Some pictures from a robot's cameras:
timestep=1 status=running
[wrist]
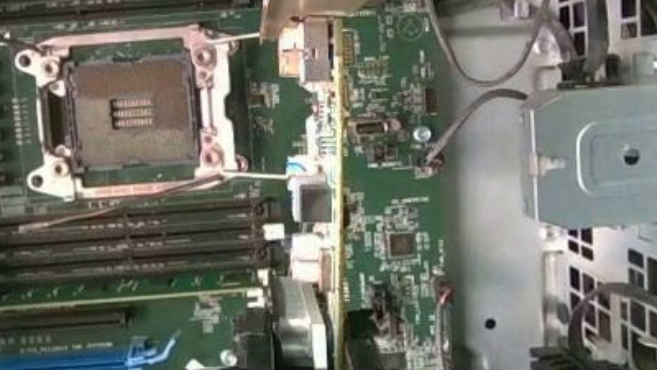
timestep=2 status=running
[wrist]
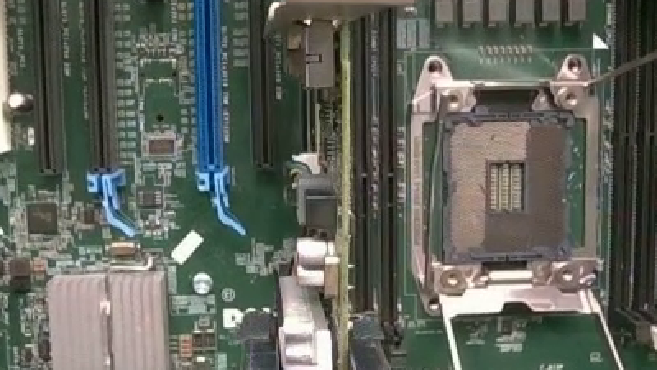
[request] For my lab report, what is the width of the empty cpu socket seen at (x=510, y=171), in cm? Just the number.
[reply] 7.7
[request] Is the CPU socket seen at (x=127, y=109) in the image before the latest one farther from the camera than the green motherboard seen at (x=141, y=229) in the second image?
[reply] Yes.
